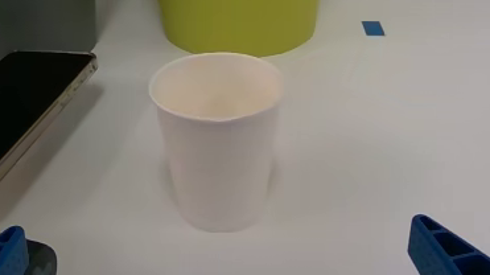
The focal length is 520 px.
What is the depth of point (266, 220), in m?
0.30
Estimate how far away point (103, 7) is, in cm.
61.2
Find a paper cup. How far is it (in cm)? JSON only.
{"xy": [217, 127], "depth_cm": 24.5}
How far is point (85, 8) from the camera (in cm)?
49.0
